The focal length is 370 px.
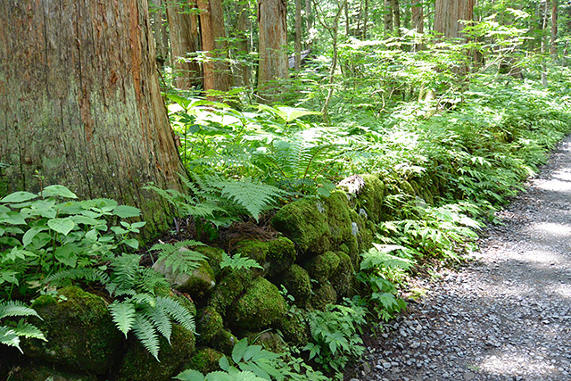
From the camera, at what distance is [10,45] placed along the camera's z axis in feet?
7.38

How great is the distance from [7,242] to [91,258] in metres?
0.40

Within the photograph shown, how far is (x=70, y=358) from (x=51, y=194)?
0.81 m

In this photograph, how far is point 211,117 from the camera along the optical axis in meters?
4.07

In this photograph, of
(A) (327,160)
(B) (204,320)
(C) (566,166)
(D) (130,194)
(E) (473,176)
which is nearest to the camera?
(B) (204,320)

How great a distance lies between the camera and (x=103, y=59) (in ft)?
8.16

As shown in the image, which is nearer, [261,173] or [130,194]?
[130,194]

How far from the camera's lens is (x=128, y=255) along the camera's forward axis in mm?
2125

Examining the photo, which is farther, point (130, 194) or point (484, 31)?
point (484, 31)

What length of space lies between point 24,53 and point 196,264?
5.52 ft

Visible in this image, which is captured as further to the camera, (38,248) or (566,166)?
(566,166)

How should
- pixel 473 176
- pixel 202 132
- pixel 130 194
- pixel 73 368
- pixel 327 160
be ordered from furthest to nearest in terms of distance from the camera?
pixel 473 176 > pixel 327 160 > pixel 202 132 > pixel 130 194 > pixel 73 368

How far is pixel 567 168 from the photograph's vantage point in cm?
873

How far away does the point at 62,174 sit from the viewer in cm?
238

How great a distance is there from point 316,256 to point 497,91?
11554mm

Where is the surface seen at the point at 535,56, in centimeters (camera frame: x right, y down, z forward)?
(502, -269, 739)

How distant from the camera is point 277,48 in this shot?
7703 millimetres

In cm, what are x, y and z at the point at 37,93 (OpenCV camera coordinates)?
(-156, -61, 231)

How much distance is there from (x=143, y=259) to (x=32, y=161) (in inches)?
36.4

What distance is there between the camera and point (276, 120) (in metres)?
5.31

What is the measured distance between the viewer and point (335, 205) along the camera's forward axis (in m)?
3.96

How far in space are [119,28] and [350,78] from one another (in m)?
5.61

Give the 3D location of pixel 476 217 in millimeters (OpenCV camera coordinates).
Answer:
(3098, 433, 5961)
